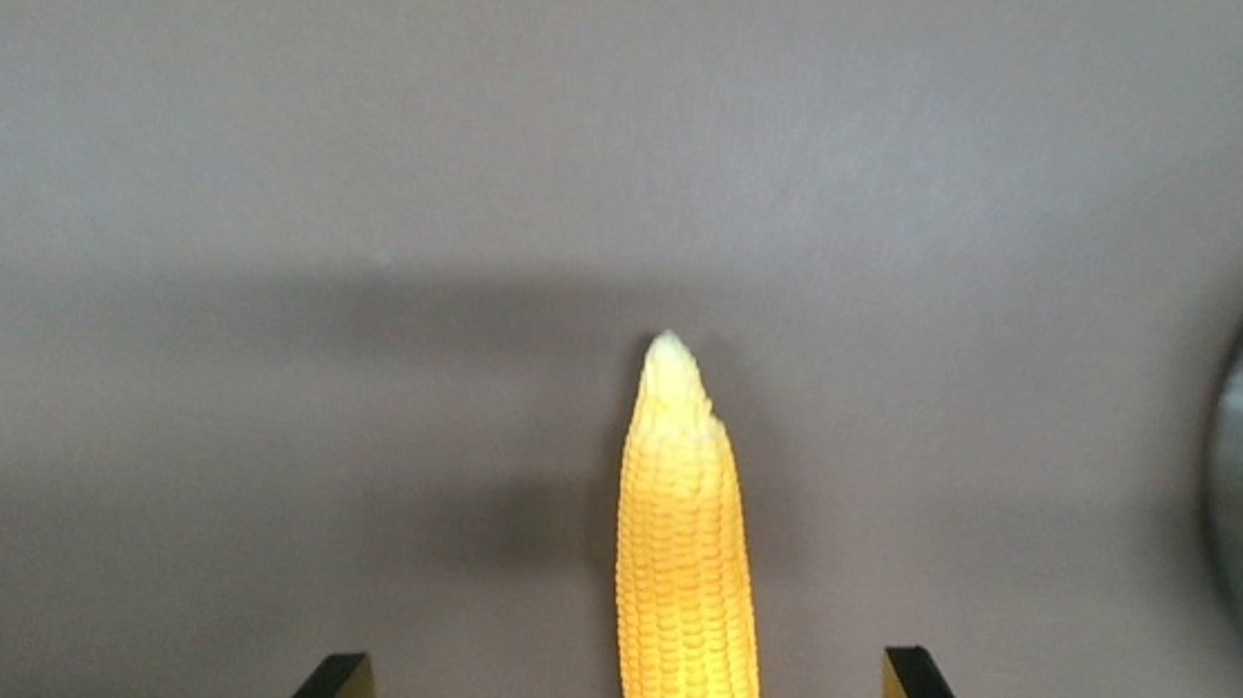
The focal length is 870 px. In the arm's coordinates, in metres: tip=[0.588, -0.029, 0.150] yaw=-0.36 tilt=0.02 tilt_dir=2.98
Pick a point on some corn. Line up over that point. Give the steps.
Corn: pixel (686, 585)
Spot straight below the gripper: (656, 504)
Error right in the picture ≈ 0.010 m
Error up in the picture ≈ -0.025 m
Picture right, in the arm's axes = (cos(yaw), sin(yaw)) = (cos(-0.36), sin(-0.36)) = (0.936, -0.352)
Picture up, in the arm's axes = (-sin(yaw), cos(yaw)) = (0.352, 0.936)
Move = error right × picture right + error up × picture up = 0.010 × (0.936, -0.352) + (-0.025) × (0.352, 0.936) = (0.001, -0.027) m
Goal = tip + move = (0.588, -0.029) + (0.001, -0.027) = (0.589, -0.056) m
Distance to move = √(0.001² + (-0.027)²) = 0.027 m
Lined up before moving (within 0.02 m)? 0.027 ≥ 0.02, so no
